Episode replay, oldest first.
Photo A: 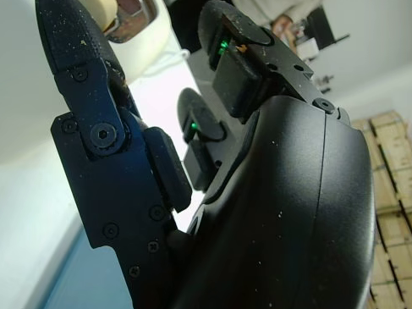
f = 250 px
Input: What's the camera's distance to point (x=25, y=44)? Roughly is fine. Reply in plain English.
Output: The z-distance from the camera to point (x=25, y=44) is 114 mm.
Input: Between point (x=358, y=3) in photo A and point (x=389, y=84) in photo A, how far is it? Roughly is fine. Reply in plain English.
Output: The Euclidean distance from point (x=389, y=84) in photo A to point (x=358, y=3) in photo A measures 1087 mm.
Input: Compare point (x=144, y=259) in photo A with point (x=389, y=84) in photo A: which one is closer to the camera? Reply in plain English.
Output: Of point (x=144, y=259) in photo A and point (x=389, y=84) in photo A, the shallower in depth is point (x=144, y=259) in photo A.
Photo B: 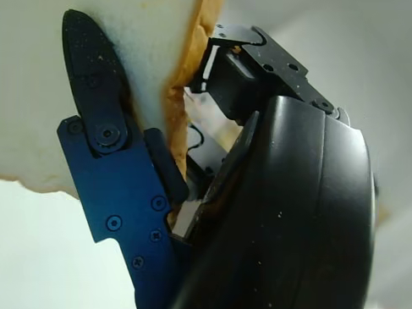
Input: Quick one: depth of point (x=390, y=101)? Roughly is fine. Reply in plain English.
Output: Point (x=390, y=101) is at a depth of 3030 mm.
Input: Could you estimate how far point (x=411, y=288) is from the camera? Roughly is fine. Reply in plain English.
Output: Point (x=411, y=288) has a depth from the camera of 3041 mm.
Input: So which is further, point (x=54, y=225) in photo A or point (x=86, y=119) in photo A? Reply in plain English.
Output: Seen from the camera, of point (x=54, y=225) in photo A and point (x=86, y=119) in photo A the further one is point (x=54, y=225) in photo A.
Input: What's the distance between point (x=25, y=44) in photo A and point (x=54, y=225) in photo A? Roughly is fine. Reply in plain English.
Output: From point (x=25, y=44) in photo A to point (x=54, y=225) in photo A it is 162 mm.
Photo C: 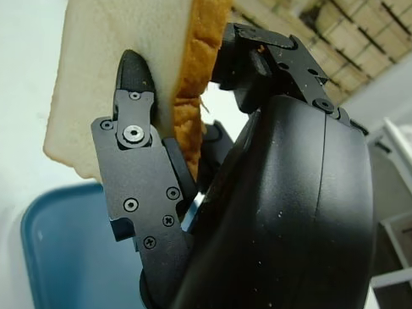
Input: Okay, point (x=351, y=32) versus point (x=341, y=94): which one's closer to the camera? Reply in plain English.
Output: Comparing point (x=351, y=32) with point (x=341, y=94), the nearer to the camera is point (x=351, y=32).
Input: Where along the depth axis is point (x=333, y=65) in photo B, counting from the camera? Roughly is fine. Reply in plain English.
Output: The range from the camera to point (x=333, y=65) in photo B is 3159 mm.
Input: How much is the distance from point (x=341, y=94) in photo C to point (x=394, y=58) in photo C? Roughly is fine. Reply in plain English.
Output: The distance separating point (x=341, y=94) in photo C and point (x=394, y=58) in photo C is roughly 655 mm.
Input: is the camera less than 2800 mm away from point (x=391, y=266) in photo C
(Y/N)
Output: Y
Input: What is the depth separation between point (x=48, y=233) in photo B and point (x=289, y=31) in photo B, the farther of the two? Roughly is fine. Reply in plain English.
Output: Seen from the camera, point (x=289, y=31) in photo B lies further off than point (x=48, y=233) in photo B by about 2873 mm.
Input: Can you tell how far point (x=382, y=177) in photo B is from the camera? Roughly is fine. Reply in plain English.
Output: Point (x=382, y=177) in photo B sits 3294 mm from the camera.
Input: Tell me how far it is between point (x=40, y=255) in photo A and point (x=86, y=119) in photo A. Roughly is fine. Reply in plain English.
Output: The direct distance between point (x=40, y=255) in photo A and point (x=86, y=119) in photo A works out to 192 mm.
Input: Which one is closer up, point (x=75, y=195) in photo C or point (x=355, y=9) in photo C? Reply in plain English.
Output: Of the two, point (x=75, y=195) in photo C and point (x=355, y=9) in photo C, the one nearest the camera is point (x=75, y=195) in photo C.
